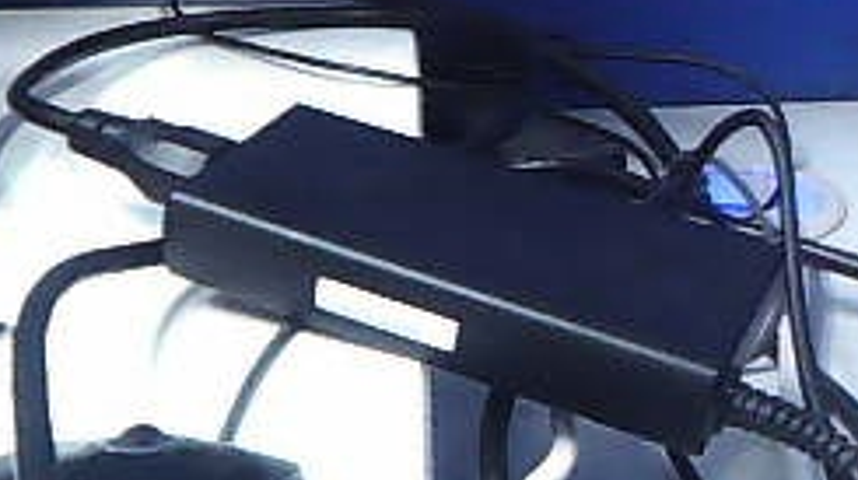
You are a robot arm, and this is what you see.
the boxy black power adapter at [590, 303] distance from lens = 33 cm
